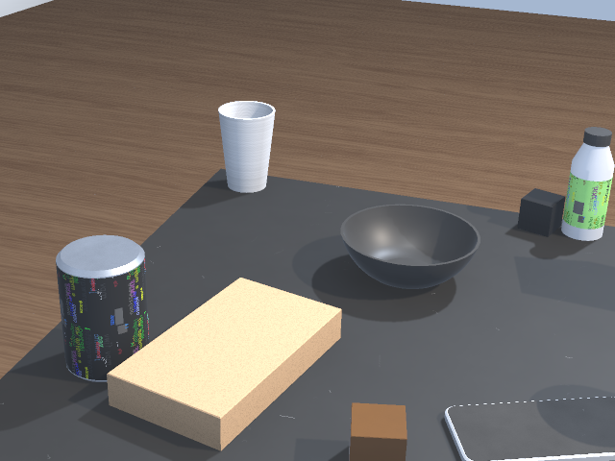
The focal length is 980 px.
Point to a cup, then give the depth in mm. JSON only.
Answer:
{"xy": [246, 143], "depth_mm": 1187}

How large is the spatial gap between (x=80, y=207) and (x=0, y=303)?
21.41 inches

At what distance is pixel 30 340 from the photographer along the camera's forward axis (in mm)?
2167

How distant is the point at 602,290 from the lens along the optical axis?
1021mm

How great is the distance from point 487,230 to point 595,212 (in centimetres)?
12.3

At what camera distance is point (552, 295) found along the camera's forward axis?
100.9cm

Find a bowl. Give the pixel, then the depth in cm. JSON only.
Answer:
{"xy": [409, 244], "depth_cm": 108.0}

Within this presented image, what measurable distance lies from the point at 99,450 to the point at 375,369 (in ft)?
0.834

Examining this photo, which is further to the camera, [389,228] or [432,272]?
[389,228]

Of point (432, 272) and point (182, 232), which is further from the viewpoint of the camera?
point (182, 232)

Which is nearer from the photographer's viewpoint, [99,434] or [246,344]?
[99,434]

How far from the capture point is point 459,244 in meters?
1.049

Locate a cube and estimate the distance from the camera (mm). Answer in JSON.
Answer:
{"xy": [378, 432], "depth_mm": 729}

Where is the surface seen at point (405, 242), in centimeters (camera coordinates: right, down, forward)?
(10.8, 1.3, 108.1)

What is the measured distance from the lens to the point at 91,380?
84.7cm

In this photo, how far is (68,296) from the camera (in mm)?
817

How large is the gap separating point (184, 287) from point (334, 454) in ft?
0.986

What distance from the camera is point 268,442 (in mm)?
782

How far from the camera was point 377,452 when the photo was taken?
2.396 ft

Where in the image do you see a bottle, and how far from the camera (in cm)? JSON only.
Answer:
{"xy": [589, 186], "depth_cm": 109.8}

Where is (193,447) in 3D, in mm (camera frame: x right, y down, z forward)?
(-90, 171, 775)
